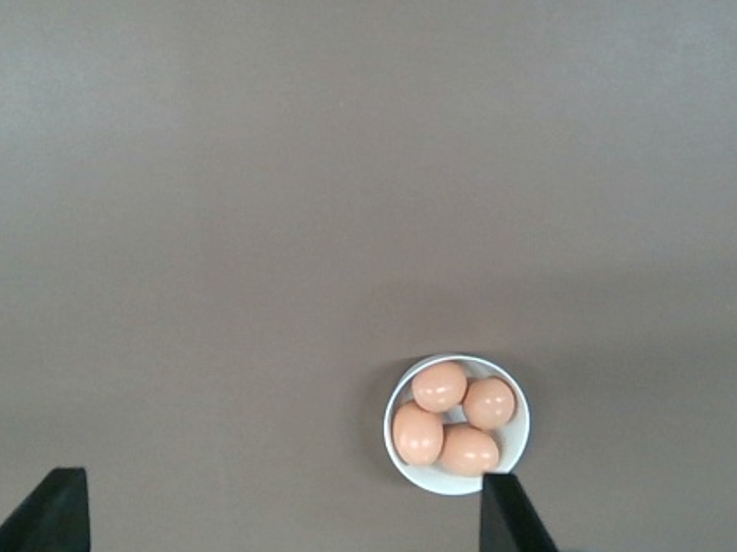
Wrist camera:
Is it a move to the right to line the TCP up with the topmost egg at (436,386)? yes
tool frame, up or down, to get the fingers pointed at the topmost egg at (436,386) down
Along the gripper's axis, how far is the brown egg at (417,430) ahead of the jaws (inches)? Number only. 14.4
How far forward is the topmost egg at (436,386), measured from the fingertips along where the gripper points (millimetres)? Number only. 363
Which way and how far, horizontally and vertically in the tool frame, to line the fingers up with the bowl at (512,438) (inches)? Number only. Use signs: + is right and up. [6.4, -5.8]
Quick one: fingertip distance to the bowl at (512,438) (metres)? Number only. 0.436
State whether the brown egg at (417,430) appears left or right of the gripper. right
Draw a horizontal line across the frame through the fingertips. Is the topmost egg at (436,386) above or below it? above
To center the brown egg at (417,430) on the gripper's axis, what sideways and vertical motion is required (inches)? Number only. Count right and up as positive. [3.2, -5.3]
